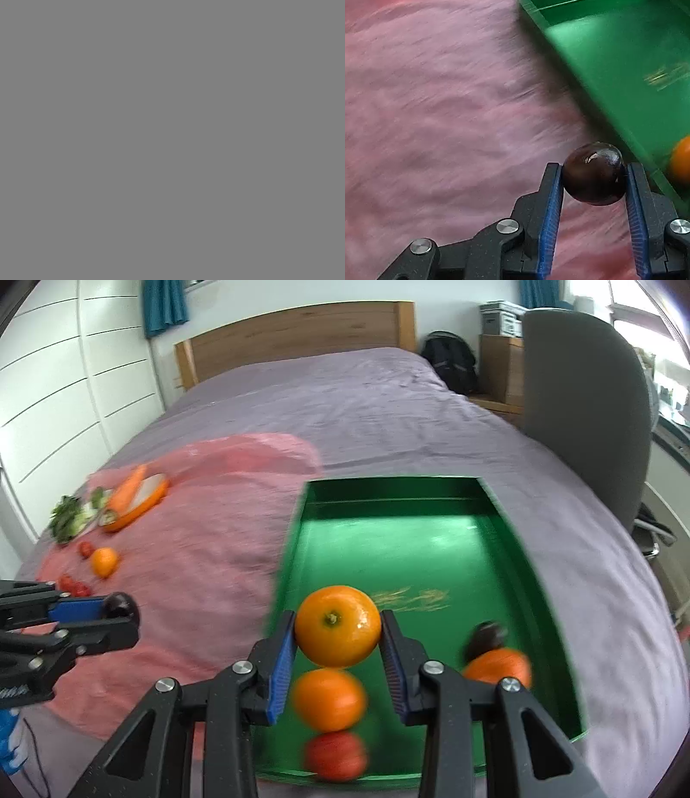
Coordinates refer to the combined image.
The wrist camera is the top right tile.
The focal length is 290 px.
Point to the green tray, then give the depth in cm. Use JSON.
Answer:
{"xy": [614, 43], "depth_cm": 27.6}

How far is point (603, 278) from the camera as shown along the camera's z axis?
0.17 meters

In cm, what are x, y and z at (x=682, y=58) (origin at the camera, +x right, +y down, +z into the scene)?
(17.4, -8.5, 26.2)

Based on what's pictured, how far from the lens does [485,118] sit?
0.23m

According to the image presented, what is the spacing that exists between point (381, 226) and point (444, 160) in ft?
0.23

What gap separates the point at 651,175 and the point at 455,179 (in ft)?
0.44

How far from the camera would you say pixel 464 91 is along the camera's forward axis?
0.24 meters

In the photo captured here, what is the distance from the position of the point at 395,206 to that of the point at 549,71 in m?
0.18

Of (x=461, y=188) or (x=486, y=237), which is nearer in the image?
(x=486, y=237)

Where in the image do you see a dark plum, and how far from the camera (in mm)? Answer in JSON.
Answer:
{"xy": [595, 172], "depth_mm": 106}

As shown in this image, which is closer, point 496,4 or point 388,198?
point 388,198

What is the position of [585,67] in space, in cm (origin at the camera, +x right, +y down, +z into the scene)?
(6.3, -6.9, 26.2)

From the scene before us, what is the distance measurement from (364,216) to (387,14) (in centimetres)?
23.5

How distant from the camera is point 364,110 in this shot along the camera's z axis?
23.5 cm

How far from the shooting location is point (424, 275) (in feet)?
0.23

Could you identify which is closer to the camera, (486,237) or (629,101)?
(486,237)

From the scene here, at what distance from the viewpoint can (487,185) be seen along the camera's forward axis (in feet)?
0.66

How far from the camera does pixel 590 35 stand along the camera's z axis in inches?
11.15

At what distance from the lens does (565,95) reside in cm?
24.5
